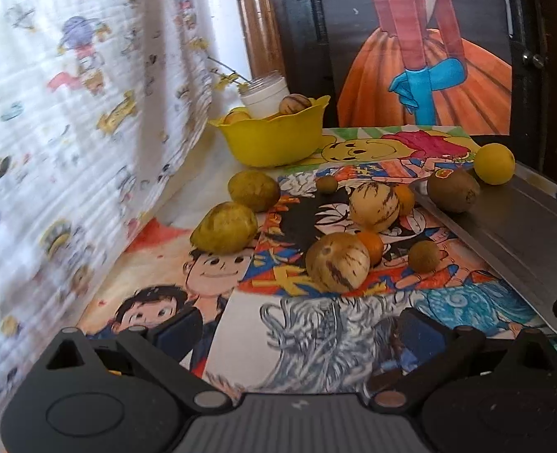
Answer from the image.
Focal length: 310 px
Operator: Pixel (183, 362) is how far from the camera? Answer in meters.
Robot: I'd estimate 0.200 meters.
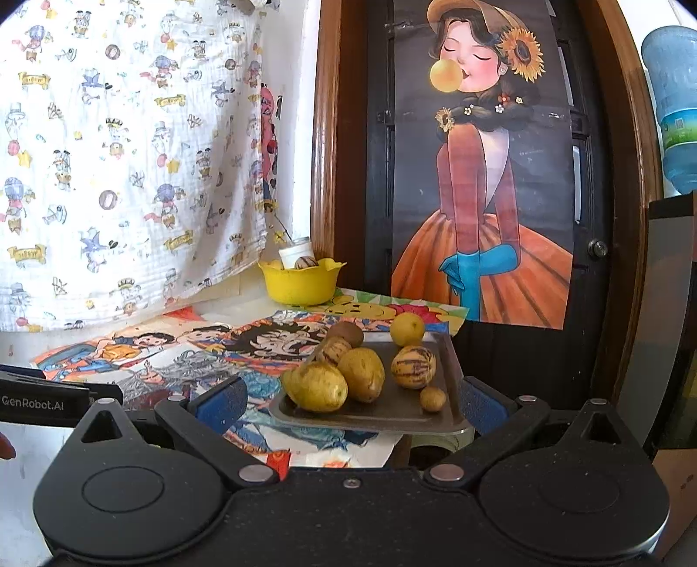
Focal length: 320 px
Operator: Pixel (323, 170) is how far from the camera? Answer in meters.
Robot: I'd estimate 0.861 meters.
